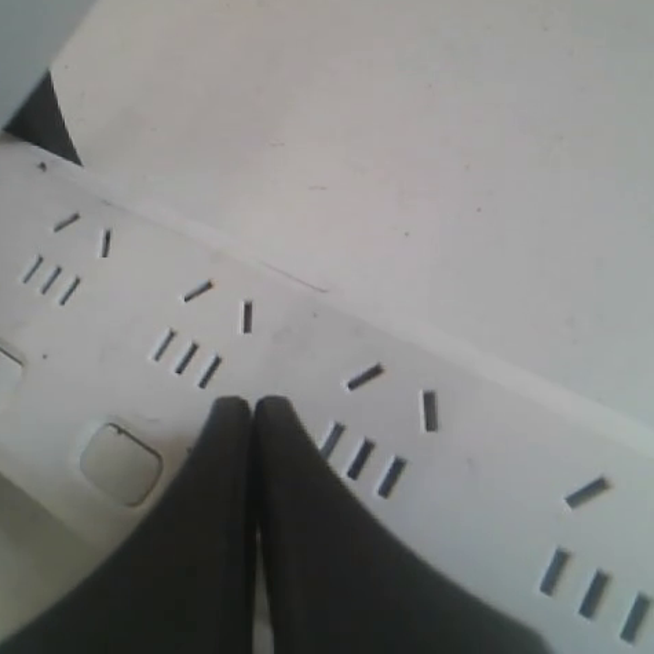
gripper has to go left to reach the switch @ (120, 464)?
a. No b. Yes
b. Yes
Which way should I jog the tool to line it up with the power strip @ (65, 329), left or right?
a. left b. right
a. left
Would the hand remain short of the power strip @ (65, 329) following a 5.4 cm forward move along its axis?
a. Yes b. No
b. No
